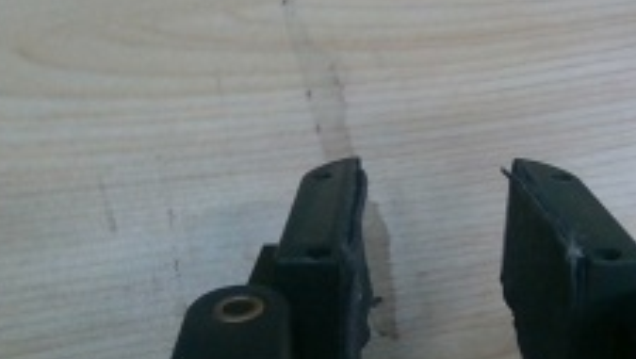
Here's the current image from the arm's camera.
1. Work out how far point x=210, y=351 is from the camera's viewpoint. Answer in cm. Return JSON.
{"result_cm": 6.6}
2. Which one is closer to the lens, point x=320, y=252 or point x=187, y=236, in this image? Return JSON.
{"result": "point x=320, y=252"}
3. From the camera, how far is point x=252, y=202 in cm? Return JSON.
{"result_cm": 14.0}
